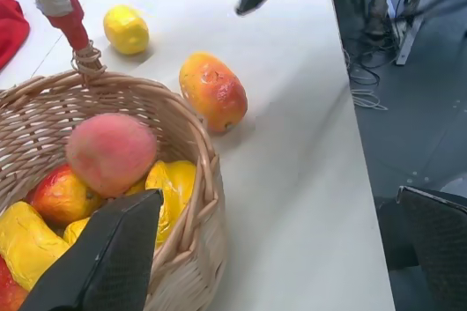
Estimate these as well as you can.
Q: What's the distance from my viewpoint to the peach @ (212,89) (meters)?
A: ~0.331 m.
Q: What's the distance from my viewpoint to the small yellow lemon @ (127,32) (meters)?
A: ~0.431 m.
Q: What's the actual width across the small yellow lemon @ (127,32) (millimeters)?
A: ~64 mm.
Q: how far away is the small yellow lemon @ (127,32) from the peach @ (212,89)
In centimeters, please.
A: ~18.0 cm.
